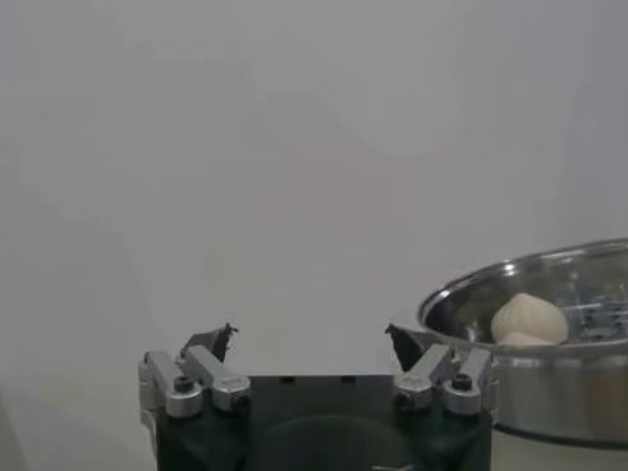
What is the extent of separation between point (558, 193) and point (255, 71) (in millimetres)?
529

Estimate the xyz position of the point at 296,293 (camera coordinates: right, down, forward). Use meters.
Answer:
(-0.030, 0.093, 0.677)

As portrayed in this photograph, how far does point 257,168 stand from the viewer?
651 mm

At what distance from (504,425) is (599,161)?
57.1 cm

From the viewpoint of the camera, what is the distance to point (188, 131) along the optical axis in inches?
24.90

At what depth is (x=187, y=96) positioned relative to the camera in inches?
24.72

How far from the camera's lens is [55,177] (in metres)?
0.612

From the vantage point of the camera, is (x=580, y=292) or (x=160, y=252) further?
(x=160, y=252)

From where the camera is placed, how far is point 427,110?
676 mm

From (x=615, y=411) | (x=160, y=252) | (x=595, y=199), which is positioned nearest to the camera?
(x=615, y=411)

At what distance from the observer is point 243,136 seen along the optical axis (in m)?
0.644

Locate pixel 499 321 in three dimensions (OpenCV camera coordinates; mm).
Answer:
(199, 93, 464)

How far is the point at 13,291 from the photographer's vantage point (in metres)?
0.618

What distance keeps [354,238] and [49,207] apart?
476 millimetres

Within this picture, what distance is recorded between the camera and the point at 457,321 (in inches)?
18.73

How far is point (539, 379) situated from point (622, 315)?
0.772 ft

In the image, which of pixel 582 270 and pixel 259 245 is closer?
pixel 582 270

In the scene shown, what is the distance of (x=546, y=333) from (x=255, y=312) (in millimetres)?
405

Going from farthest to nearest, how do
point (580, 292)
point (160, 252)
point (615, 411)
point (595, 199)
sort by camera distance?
point (595, 199) > point (160, 252) > point (580, 292) > point (615, 411)

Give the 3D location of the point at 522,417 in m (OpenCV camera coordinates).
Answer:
(0.151, 0.133, 0.313)

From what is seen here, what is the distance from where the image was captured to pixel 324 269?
0.679m

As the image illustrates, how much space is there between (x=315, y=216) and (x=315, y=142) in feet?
0.379
